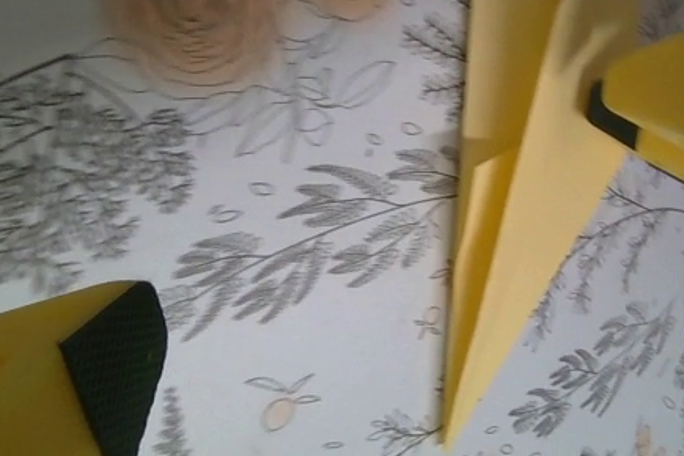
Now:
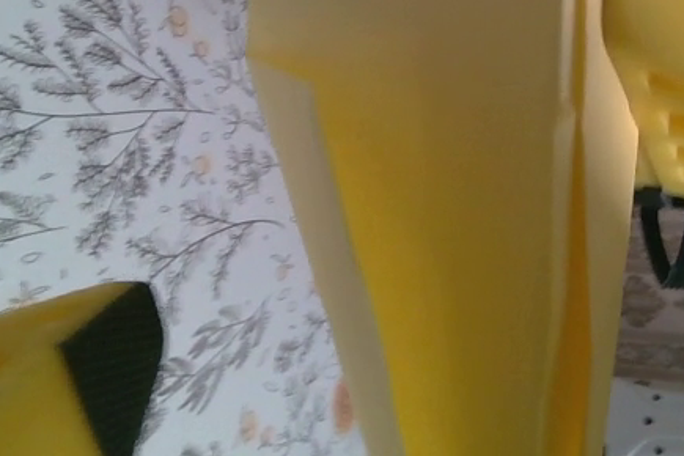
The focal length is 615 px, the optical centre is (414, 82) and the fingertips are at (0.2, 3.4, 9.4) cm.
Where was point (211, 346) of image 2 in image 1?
[615, 345]
